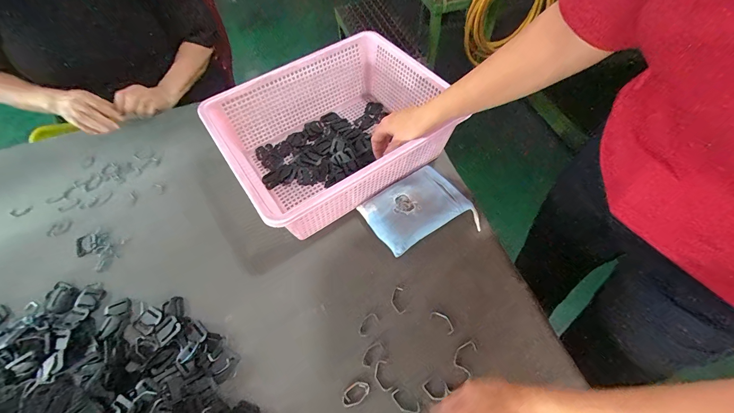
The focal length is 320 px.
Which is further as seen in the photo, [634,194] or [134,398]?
[134,398]

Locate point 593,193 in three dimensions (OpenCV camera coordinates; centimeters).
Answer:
(38.7, -2.2, 54.2)

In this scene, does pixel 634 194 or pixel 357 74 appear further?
pixel 357 74

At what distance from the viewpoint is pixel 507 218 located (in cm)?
61.3

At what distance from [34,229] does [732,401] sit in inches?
37.91

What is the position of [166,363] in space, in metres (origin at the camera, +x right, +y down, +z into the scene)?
(-0.275, 0.216, 0.436)

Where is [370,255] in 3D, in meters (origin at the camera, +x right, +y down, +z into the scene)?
(0.007, 0.081, 0.521)

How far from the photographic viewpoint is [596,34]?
1.128 ft

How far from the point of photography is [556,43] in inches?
14.30

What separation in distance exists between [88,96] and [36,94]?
15.8 cm

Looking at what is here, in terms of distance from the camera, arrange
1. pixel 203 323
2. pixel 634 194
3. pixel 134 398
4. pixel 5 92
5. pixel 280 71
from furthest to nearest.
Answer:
1. pixel 5 92
2. pixel 280 71
3. pixel 203 323
4. pixel 134 398
5. pixel 634 194

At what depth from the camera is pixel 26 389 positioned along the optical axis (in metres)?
0.407

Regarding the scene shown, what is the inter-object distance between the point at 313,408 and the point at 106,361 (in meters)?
0.291

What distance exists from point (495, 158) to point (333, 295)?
1.274 feet

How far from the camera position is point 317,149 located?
0.644 metres

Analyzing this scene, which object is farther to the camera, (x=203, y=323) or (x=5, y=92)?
(x=5, y=92)

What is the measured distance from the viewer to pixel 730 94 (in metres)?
0.293

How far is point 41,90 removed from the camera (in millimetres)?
675

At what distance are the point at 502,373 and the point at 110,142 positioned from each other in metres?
0.840

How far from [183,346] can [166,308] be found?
0.242ft

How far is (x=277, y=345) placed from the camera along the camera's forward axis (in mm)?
460

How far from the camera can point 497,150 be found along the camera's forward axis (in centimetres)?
59.6

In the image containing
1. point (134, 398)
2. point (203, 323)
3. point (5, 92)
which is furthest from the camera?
point (5, 92)
